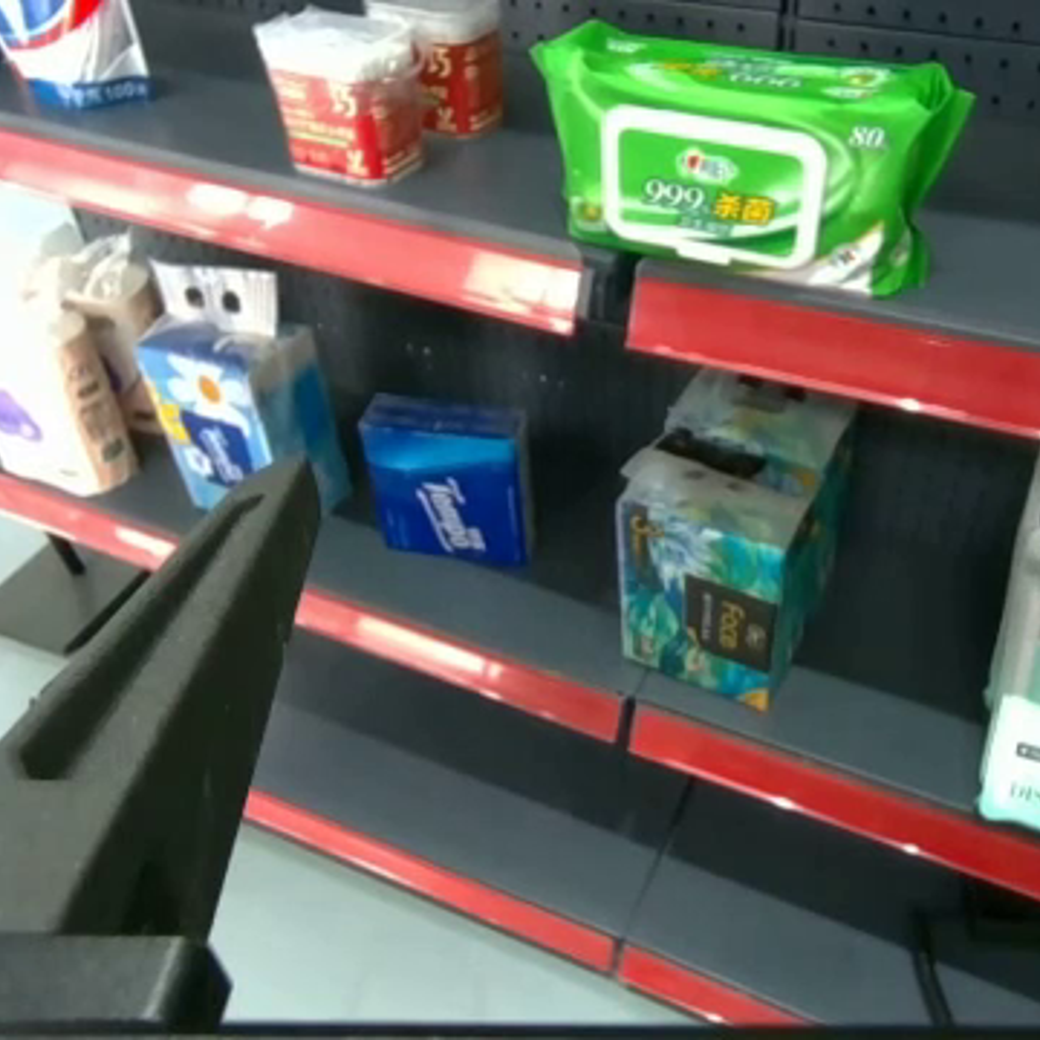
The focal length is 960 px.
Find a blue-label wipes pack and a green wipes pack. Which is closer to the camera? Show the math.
Blue-label wipes pack: at (62, 53), depth ≈ 66.2 cm
Green wipes pack: at (755, 157), depth ≈ 45.4 cm
Comparison: 45.4 < 66.2
Closer: green wipes pack
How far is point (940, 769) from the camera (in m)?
0.74
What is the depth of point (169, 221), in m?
0.62
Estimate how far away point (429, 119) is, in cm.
63.5
